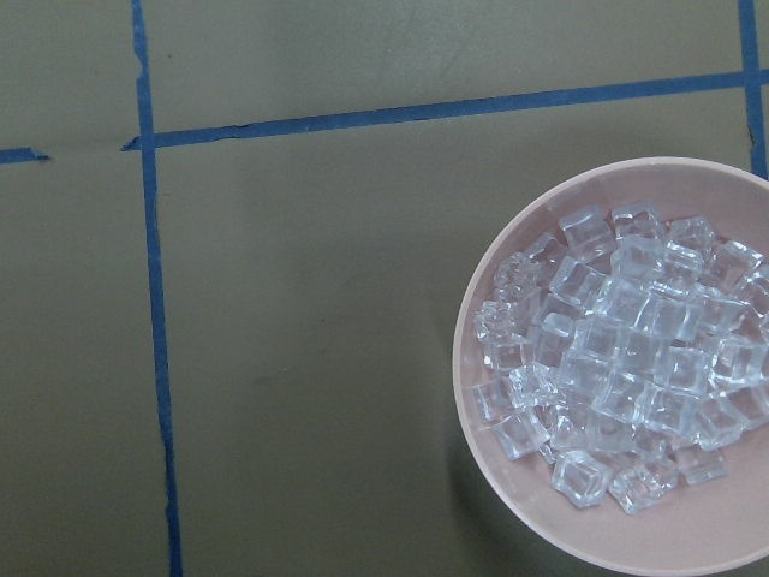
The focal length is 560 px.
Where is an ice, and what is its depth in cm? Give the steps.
Position in the image: (580, 477)
Endpoints: (567, 497), (593, 458)
Size in the image = sqrt((593 - 567)^2 + (497 - 458)^2) = 47 px
Actual size: about 2.7 cm
Distance from the camera = focal length * actual size / size in the image = 560 * 2.7 / 47 = 32.2 cm
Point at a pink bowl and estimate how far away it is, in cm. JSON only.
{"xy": [709, 528], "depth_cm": 29.1}
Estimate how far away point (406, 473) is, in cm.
37.3
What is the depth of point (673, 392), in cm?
30.4
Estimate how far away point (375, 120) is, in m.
0.38
